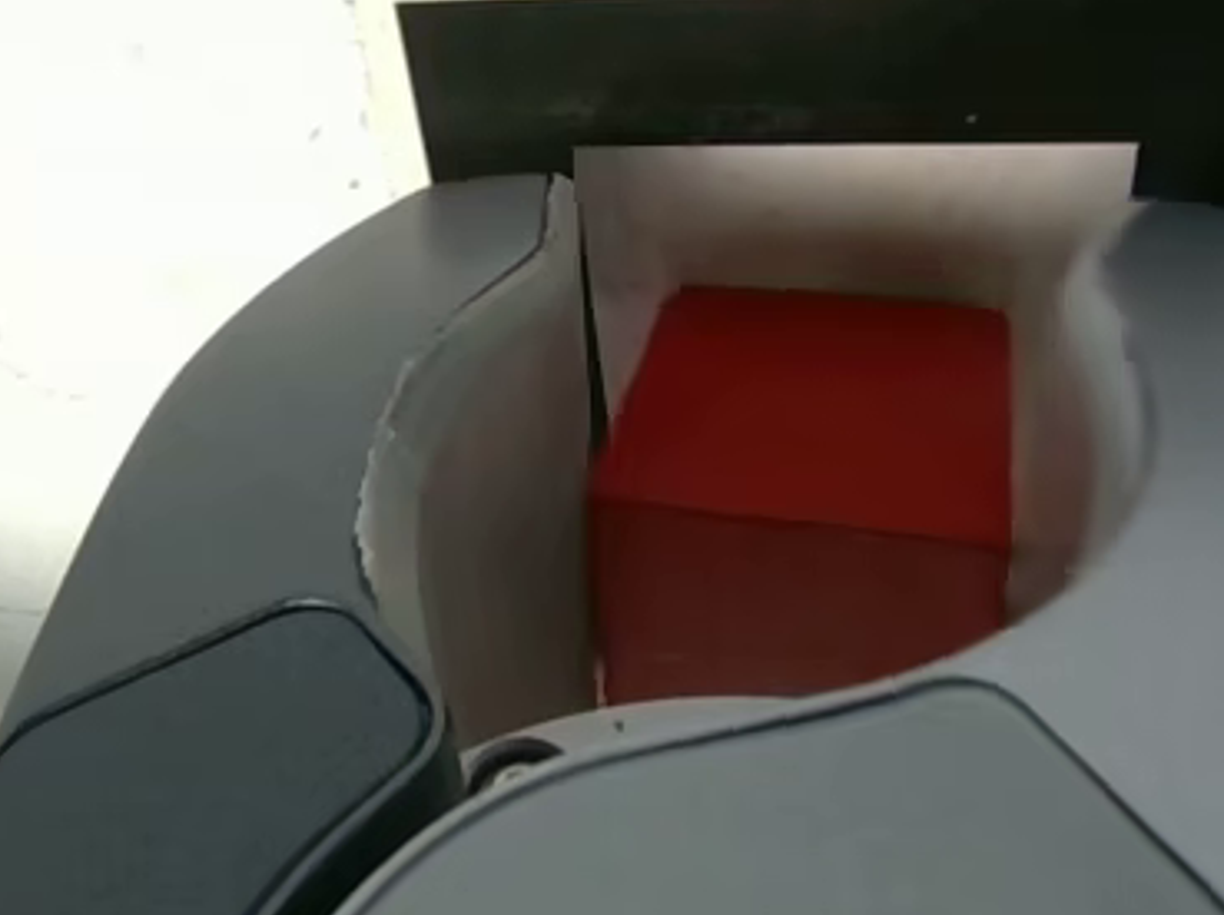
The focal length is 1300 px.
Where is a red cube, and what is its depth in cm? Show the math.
Position in the image: (797, 488)
Edges: (592, 495), (1010, 495)
Size in the image = 1010 − 592 = 418 px
Physical size ≈ 4.0 cm
Distance from the camera = focal length × physical size / size in the image = 1300 × 4.0 / 418 = 12.4 cm
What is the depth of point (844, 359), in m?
0.14
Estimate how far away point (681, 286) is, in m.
0.16
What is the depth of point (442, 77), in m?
0.15
